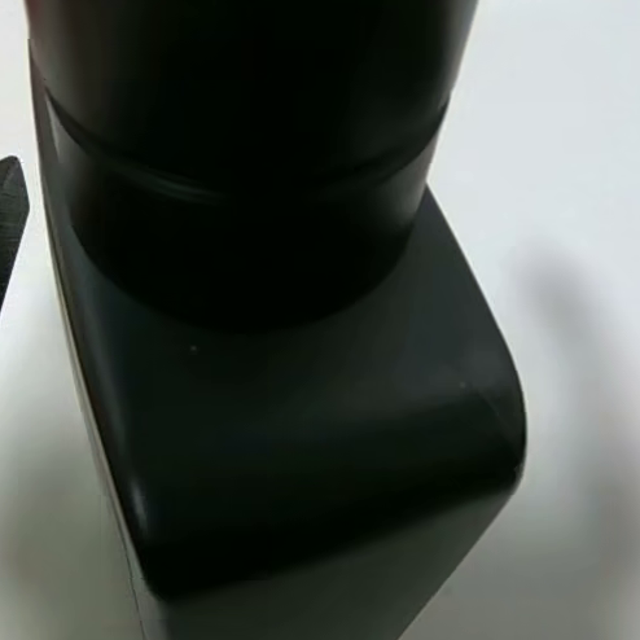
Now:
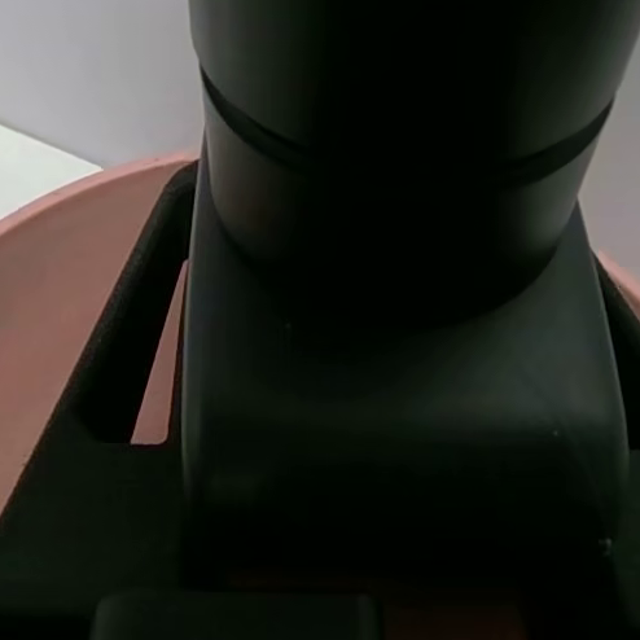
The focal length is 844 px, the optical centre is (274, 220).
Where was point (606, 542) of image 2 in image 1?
on the gripper
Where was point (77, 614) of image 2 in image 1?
on the gripper
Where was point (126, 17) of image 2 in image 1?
out of view
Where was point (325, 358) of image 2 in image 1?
on the gripper
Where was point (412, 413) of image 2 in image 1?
on the gripper
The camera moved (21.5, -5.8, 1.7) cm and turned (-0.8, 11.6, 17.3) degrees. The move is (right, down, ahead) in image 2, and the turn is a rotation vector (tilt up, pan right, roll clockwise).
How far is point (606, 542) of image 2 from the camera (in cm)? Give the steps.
Same point in image 1: it moves with the camera, so can't triangulate
Estimated depth ≈ 6.8 cm
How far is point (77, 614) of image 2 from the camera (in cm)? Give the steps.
Same point in image 1: it moves with the camera, so can't triangulate
Estimated depth ≈ 6.5 cm
